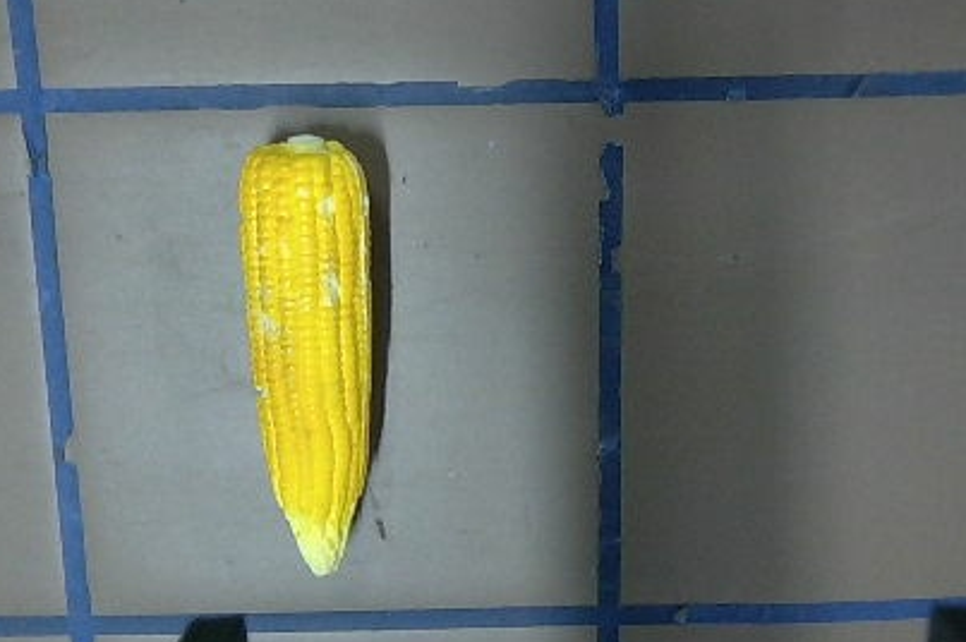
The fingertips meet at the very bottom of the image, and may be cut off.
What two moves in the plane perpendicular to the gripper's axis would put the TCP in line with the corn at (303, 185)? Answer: Left by 3.4 in and up by 1.9 in.
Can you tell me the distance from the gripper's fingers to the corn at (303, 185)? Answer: 11.1 in.
